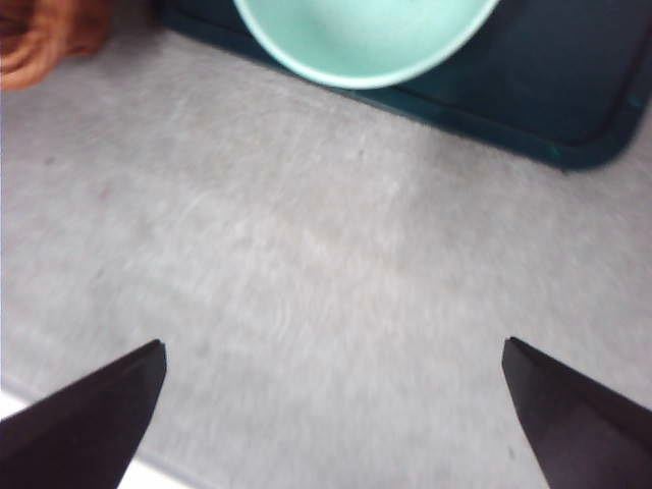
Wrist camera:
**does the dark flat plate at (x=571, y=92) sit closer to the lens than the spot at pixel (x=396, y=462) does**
Yes

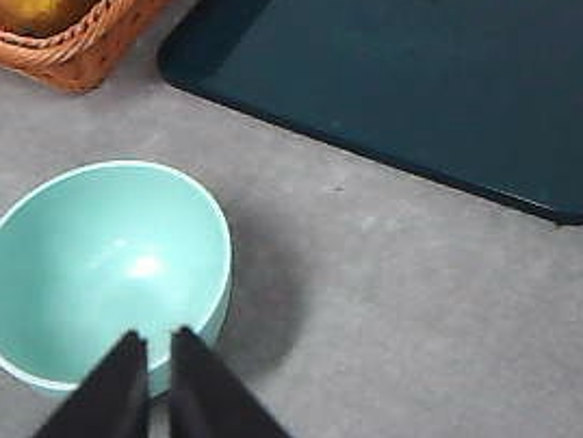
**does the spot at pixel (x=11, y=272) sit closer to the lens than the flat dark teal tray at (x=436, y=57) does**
Yes

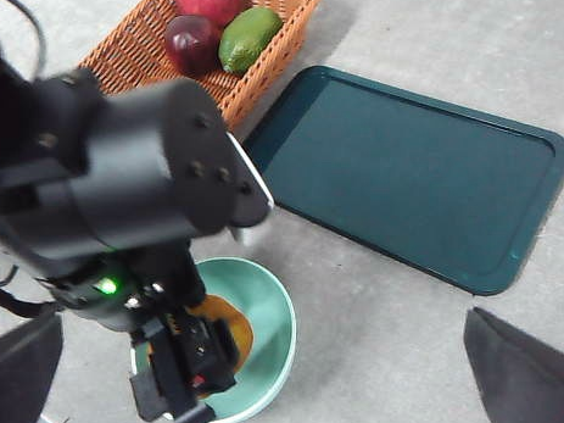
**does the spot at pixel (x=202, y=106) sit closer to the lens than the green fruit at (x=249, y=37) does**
Yes

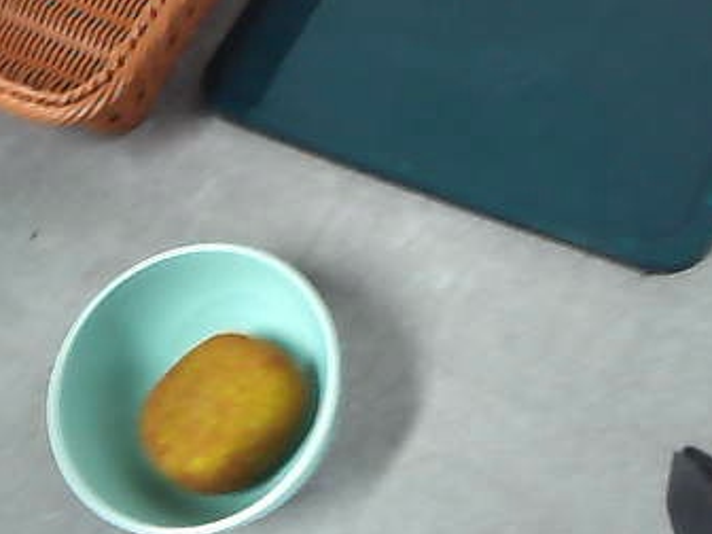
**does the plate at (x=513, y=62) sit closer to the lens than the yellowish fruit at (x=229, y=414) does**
No

